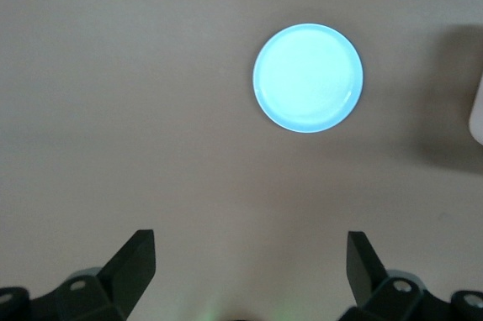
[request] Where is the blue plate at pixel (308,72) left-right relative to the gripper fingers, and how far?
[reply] That's 7.4 centimeters right.
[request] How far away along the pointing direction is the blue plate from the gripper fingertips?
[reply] Roughly 41.2 centimeters.
